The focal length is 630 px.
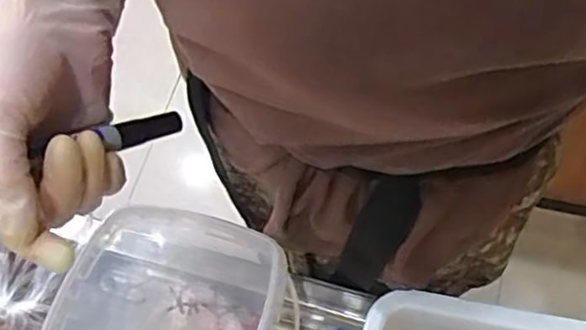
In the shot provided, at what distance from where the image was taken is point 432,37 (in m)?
0.200

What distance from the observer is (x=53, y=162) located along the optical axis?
0.327 meters

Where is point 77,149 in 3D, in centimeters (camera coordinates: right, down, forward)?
(-11.1, -0.7, 33.1)

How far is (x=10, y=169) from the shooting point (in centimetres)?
30.5

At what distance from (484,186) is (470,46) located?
0.637 ft

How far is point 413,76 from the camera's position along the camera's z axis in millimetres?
212

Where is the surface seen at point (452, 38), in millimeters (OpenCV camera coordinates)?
(49, -38, 198)

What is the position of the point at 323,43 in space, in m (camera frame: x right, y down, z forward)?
(0.011, -0.042, 0.226)

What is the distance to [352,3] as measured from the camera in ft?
0.692

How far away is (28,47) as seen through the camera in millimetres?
317

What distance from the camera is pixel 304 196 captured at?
15.73 inches

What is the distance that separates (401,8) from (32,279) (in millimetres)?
437

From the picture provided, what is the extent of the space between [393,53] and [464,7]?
2.8 centimetres

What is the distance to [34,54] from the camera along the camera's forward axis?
317 mm

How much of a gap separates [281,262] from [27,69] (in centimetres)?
20.6

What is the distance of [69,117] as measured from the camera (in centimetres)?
35.1

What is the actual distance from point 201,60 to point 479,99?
15.2 centimetres
